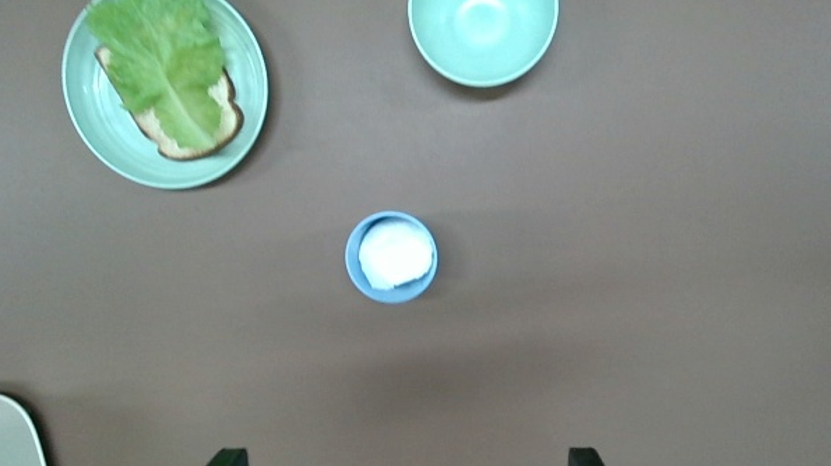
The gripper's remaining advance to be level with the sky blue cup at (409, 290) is 36.2 cm.
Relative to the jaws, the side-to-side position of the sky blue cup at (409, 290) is 2.4 cm left.
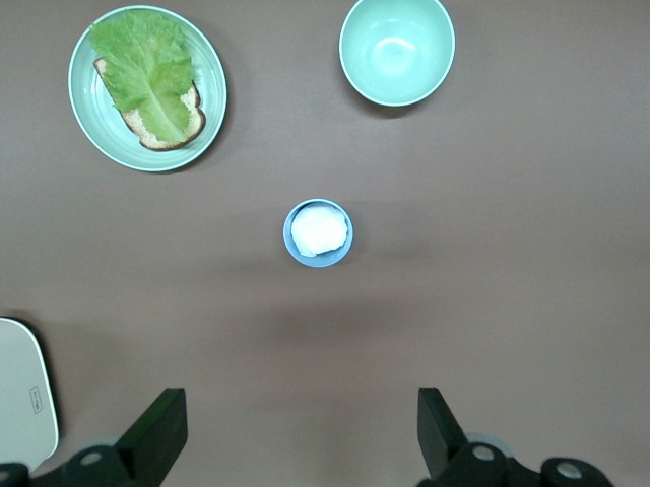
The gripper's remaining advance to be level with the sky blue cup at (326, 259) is 33.8 cm.
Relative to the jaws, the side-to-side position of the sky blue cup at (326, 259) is 0.8 cm right.
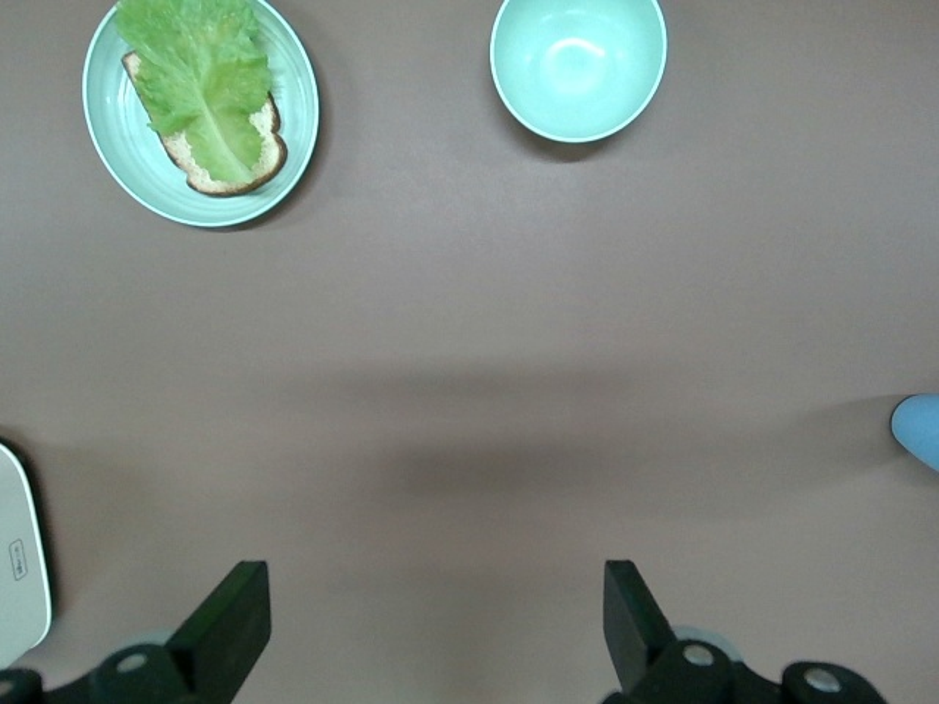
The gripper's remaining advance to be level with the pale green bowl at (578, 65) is 33.6 cm.
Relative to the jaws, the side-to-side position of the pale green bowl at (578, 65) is 9.7 cm right.
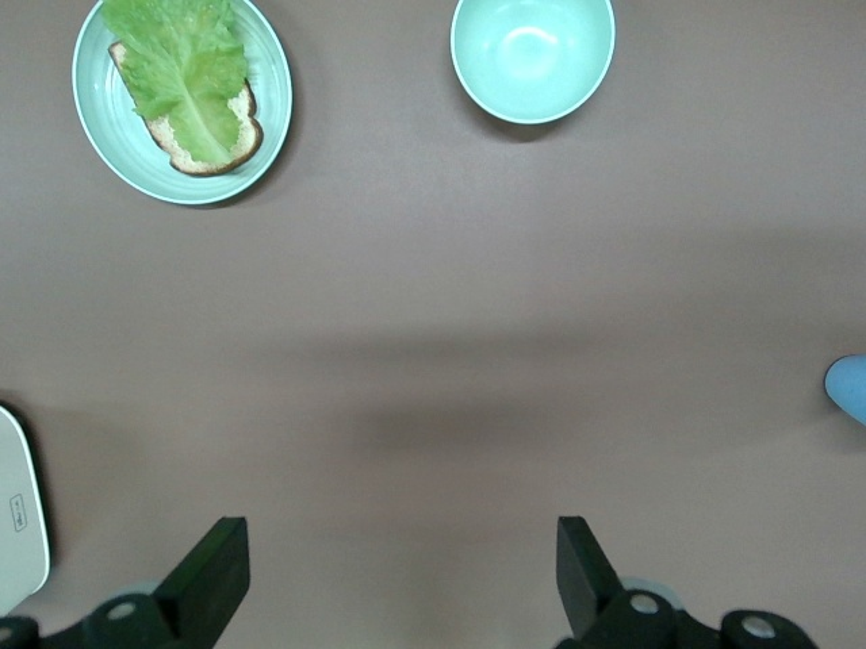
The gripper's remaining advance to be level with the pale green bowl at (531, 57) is 33.3 cm.
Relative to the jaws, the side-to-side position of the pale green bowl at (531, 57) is 9.5 cm right.
